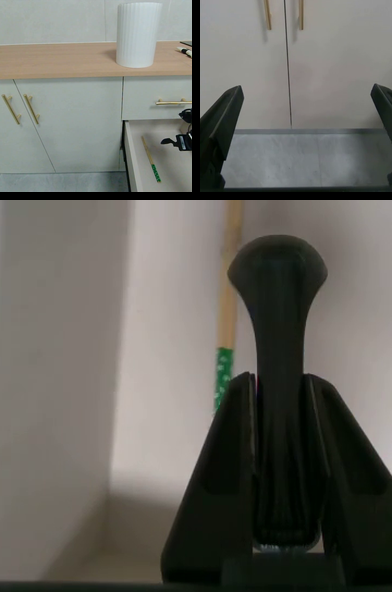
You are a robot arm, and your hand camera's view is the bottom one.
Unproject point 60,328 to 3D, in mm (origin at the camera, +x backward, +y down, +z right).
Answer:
(-263, -47, -91)

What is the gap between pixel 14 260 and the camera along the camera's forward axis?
0.726ft

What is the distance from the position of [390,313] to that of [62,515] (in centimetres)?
30.6

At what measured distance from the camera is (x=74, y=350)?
281mm

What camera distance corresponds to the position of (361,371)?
273 millimetres

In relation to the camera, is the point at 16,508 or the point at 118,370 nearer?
the point at 16,508

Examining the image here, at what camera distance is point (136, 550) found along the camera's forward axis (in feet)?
1.142

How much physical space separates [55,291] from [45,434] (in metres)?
0.097

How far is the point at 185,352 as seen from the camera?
316 mm

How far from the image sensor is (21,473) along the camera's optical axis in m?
0.251

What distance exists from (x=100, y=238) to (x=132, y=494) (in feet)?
0.725

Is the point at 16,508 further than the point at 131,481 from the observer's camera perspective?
No

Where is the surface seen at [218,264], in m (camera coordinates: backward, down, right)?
(-0.299, -0.110, 0.019)

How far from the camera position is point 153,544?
1.121 feet

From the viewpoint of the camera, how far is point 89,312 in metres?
0.290

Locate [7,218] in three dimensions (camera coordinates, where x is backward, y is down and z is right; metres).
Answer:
(-0.214, -0.098, -0.102)

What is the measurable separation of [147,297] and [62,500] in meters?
0.179

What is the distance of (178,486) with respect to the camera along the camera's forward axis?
329 mm

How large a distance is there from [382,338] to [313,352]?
0.057m

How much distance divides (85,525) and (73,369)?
0.141 m
